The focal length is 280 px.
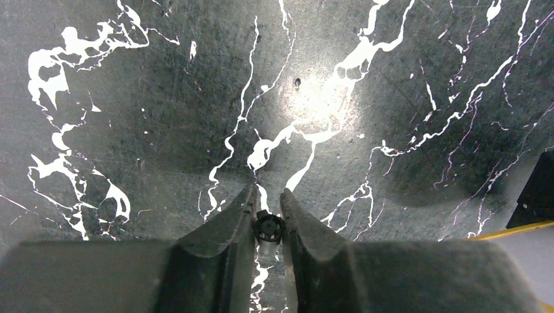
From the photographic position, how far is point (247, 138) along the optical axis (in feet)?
0.497

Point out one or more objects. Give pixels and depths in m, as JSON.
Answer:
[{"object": "small black round cap", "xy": [268, 225], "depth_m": 0.114}]

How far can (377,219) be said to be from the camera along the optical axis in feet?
0.636

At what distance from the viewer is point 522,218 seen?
18.3 cm

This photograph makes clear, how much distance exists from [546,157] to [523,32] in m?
0.075

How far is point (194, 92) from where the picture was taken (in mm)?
136

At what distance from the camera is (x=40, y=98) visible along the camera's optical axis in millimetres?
130

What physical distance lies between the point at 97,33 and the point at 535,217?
26.1 centimetres

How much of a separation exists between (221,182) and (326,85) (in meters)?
0.080

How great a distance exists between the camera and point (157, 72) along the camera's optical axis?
0.424 feet

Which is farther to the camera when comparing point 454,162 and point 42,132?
point 454,162

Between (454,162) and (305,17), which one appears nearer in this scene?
(305,17)

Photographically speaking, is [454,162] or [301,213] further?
[454,162]

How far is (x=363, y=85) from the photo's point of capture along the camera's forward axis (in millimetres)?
142

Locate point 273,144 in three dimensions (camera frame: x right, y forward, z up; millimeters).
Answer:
(1, 155, 8)

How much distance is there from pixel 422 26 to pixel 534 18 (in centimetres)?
5.5

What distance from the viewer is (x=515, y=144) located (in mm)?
171

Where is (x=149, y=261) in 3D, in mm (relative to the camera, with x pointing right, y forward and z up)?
(-14, 32, -12)
